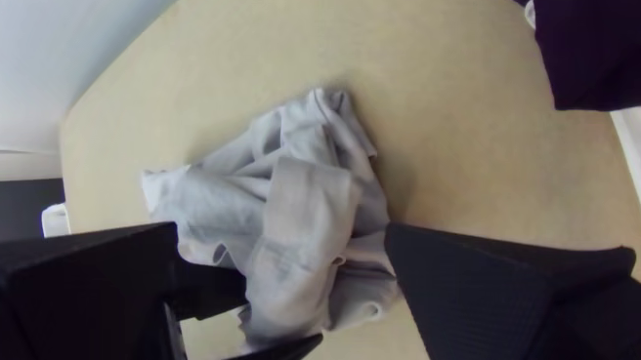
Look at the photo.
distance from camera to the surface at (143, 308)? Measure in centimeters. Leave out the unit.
7.8
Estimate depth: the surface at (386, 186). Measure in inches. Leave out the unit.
10.2
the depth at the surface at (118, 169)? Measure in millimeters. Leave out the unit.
489
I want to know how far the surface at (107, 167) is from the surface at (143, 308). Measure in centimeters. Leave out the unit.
54.9
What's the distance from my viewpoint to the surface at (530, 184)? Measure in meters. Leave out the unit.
0.201
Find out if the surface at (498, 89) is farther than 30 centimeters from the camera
nope
